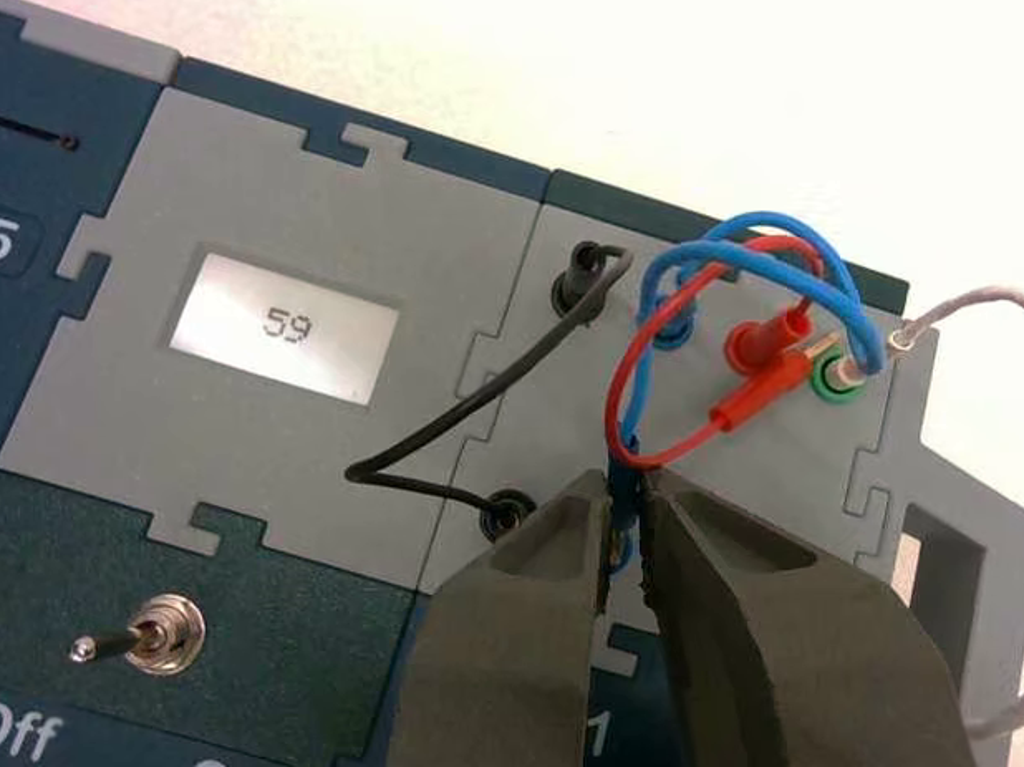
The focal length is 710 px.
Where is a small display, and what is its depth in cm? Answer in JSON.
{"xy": [292, 332], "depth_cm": 17.2}
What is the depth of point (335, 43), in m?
0.279
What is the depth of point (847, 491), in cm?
17.7
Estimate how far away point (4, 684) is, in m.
0.151
